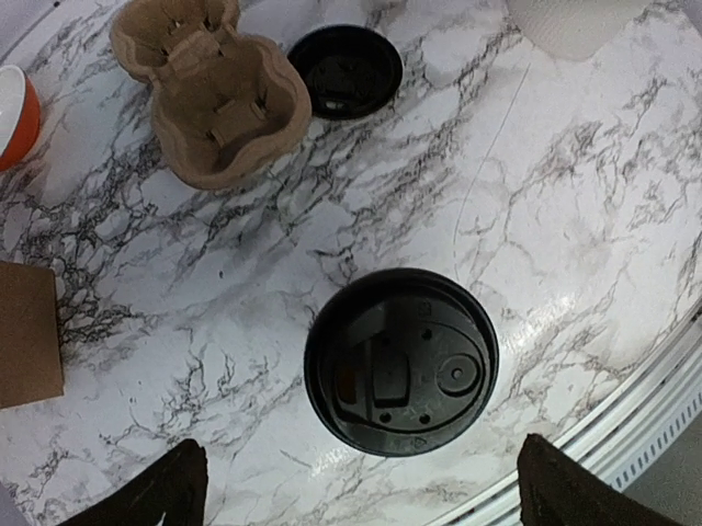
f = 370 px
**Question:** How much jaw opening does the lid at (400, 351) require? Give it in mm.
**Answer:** 83 mm

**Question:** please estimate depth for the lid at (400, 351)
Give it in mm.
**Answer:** 147 mm

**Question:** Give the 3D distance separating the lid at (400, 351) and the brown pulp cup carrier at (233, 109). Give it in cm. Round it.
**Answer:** 22 cm

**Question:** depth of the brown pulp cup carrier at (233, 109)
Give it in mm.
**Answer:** 258 mm

